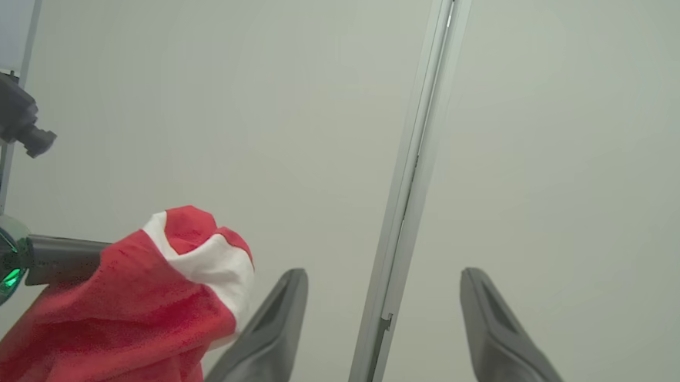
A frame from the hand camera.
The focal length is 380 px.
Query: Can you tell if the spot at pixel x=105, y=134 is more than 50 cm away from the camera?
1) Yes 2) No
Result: 1
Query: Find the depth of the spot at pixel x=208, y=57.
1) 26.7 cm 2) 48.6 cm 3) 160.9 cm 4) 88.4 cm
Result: 4
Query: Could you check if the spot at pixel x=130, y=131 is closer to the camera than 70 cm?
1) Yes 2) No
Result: 2
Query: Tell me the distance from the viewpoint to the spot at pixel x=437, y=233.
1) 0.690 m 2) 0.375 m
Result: 1
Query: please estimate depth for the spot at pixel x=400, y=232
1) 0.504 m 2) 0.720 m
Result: 2
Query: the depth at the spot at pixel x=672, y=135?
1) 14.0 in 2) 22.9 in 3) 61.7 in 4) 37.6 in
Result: 2
